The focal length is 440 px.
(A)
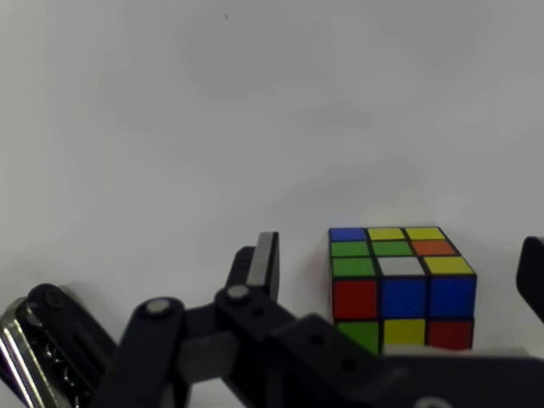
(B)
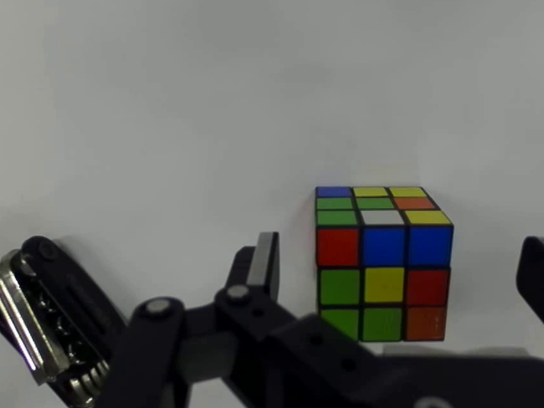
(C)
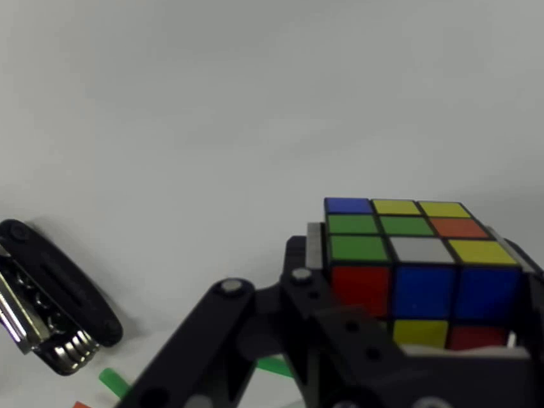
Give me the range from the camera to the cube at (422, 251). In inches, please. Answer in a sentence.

The camera is separated from the cube at (422, 251) by 5.0 inches.

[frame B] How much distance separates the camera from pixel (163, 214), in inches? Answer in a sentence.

The camera's distance to pixel (163, 214) comes out to 8.9 inches.

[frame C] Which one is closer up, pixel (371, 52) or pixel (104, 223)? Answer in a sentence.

Comparing pixel (371, 52) and pixel (104, 223), the smaller distance from the camera belongs to pixel (371, 52).

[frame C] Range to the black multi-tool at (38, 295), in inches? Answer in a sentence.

The black multi-tool at (38, 295) has a depth from the camera of 9.6 inches.

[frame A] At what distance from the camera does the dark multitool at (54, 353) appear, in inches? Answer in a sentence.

Measured from the camera, the dark multitool at (54, 353) is 8.5 inches away.

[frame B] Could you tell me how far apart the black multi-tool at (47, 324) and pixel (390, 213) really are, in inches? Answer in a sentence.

The direct distance between the black multi-tool at (47, 324) and pixel (390, 213) works out to 6.7 inches.

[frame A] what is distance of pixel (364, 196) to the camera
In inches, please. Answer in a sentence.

From the lens, pixel (364, 196) is about 8.0 inches away.

